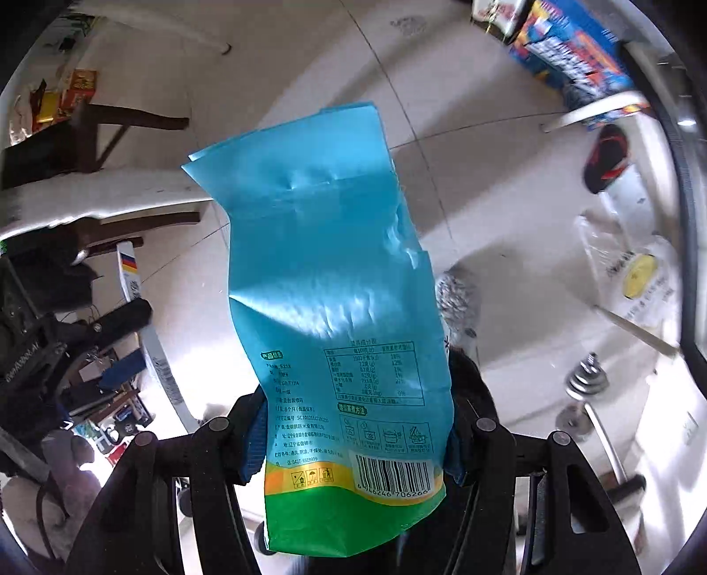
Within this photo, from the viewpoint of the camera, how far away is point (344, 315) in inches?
3.17

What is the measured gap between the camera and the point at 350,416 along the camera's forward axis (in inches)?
3.32

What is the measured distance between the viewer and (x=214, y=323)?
843 millimetres

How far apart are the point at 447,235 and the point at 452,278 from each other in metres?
0.098

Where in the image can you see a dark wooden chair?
(89,133)

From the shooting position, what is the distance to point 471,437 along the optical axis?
7.3cm

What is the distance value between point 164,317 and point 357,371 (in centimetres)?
113.8

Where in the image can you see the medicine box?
(131, 274)

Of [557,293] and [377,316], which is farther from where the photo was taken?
[557,293]

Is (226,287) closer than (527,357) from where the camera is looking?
No

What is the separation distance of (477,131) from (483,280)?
35.0 cm

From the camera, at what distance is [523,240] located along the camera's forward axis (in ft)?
1.728

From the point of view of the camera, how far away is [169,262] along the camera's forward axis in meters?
0.826

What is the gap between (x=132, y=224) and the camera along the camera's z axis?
502 millimetres

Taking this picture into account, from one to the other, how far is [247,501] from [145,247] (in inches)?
59.66

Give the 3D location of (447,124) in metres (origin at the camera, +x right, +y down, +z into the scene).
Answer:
(0.214, -0.396, 0.492)

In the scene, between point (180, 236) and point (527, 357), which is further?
point (180, 236)

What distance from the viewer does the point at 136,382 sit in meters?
1.238

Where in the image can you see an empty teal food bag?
[336,283]

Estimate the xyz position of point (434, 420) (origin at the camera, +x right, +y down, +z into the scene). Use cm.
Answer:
(2.6, 3.7, 7.7)
